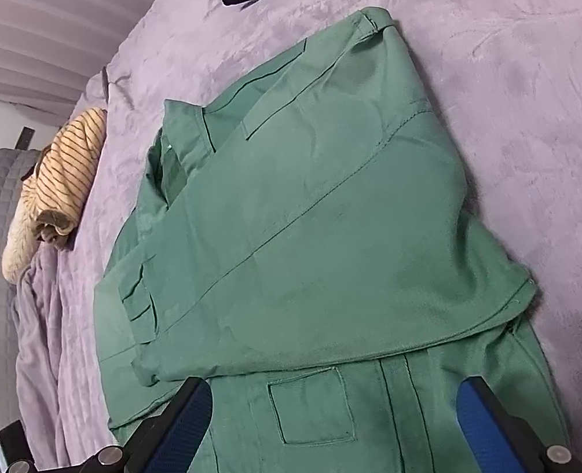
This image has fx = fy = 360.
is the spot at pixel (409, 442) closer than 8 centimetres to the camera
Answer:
no
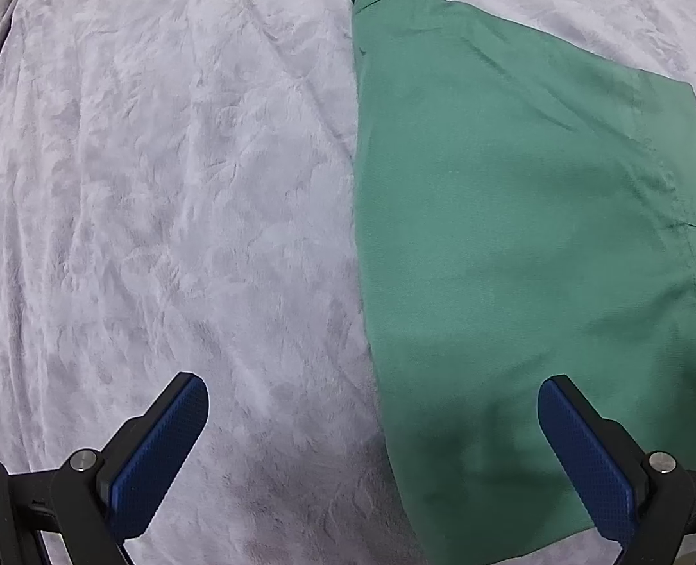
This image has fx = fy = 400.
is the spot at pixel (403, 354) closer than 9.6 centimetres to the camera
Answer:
no
